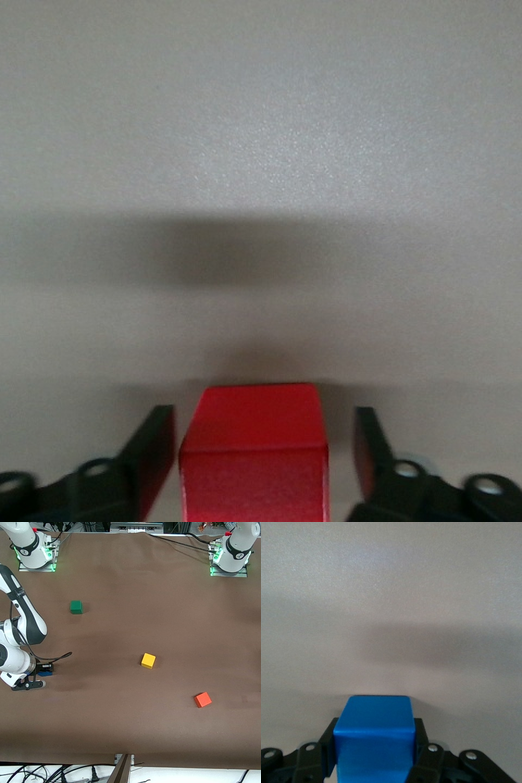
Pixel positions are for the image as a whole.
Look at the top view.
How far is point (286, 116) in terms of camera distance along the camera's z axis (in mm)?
168

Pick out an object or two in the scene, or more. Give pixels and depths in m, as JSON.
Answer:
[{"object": "red cube", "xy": [254, 453], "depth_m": 0.139}]

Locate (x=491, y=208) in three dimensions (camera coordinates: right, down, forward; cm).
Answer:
(9.7, -2.2, 17.1)

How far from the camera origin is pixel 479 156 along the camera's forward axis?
168 millimetres

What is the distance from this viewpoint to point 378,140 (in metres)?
0.169

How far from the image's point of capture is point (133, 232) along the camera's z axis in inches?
6.95

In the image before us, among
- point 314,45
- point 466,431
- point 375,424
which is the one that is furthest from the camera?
point 466,431

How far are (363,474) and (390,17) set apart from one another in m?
0.167

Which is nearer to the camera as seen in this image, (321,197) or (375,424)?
(375,424)

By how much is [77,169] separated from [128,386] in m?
0.093

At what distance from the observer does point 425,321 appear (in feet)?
0.585

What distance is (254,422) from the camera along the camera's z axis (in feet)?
0.507

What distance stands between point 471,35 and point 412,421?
16.5 centimetres

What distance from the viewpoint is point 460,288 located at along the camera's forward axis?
17.6 cm

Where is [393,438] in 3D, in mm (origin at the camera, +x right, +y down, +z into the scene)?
(60, 80, 186)

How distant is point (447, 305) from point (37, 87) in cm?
18.9

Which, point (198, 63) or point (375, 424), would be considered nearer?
point (375, 424)

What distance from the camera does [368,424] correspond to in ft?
0.450
